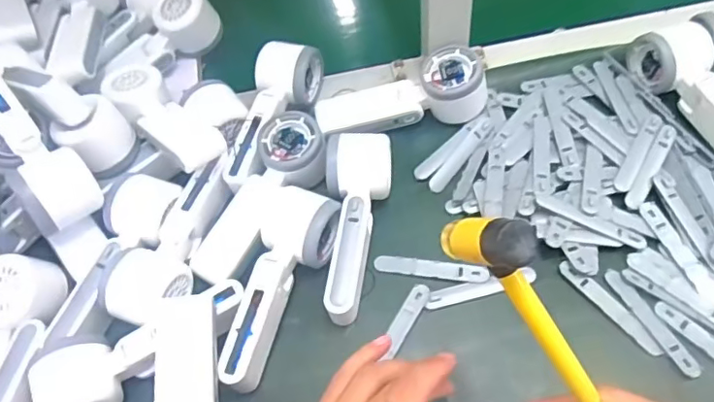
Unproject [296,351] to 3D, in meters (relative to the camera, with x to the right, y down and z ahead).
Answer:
(-0.048, 0.118, 0.441)

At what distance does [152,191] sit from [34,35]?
217mm

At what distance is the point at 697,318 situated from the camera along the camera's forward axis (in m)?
0.427

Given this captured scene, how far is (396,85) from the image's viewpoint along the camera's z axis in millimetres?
548

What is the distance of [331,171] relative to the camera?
478 mm

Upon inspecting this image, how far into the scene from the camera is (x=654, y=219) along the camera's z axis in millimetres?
467

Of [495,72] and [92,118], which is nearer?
[92,118]

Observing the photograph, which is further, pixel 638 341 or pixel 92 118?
pixel 92 118

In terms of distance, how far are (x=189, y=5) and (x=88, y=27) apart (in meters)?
0.099

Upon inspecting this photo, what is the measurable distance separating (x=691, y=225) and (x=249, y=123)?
0.391 meters

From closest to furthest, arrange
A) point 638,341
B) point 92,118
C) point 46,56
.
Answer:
point 638,341
point 92,118
point 46,56

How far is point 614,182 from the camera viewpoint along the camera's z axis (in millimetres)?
487

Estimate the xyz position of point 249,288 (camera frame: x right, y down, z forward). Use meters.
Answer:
(-0.083, 0.068, 0.432)

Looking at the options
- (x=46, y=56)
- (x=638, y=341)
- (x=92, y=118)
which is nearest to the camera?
(x=638, y=341)

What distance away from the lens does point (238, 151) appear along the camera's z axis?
50.4 centimetres

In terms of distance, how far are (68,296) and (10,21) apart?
0.288 m

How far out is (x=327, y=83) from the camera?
1.967 ft

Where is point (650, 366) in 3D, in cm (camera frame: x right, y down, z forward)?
(22.1, 12.4, 42.1)

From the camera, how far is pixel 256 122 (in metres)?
0.520

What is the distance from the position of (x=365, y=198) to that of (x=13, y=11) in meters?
0.409

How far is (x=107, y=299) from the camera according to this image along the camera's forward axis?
433mm

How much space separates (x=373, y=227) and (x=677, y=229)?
253mm

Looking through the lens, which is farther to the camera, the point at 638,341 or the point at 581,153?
the point at 581,153
